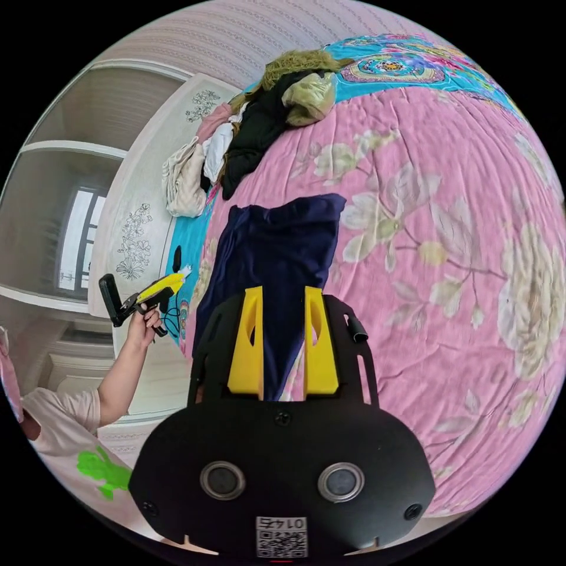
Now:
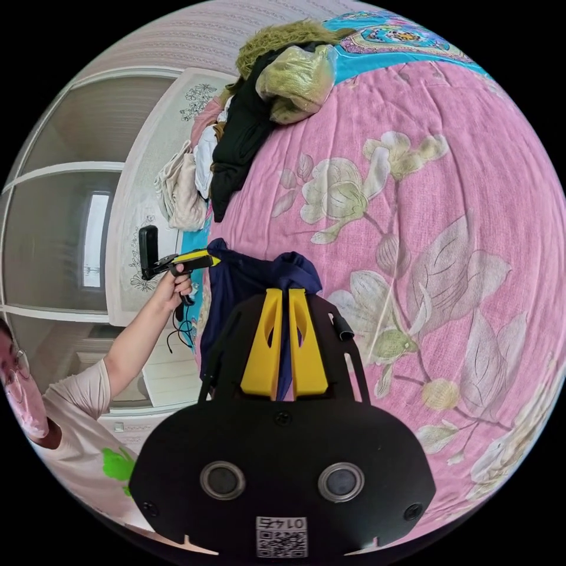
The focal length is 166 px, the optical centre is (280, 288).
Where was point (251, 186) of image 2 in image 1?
[267, 165]
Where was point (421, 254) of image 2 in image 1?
[390, 180]
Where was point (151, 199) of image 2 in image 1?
[149, 188]
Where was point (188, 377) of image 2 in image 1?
[167, 380]
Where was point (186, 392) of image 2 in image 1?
[164, 398]
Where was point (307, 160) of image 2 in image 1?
[317, 144]
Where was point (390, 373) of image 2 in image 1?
[393, 246]
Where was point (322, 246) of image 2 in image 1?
[331, 186]
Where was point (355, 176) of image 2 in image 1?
[349, 150]
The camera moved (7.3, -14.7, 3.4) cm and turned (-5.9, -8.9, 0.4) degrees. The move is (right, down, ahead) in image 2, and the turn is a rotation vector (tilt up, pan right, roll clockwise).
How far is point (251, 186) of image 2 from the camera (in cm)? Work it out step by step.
Match in image 1: (267, 165)
Lens distortion: too large to triangulate
Depth ≈ 28.9 cm
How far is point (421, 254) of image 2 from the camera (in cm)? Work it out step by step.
Match in image 1: (390, 180)
Lens distortion: too large to triangulate
Depth ≈ 9.9 cm
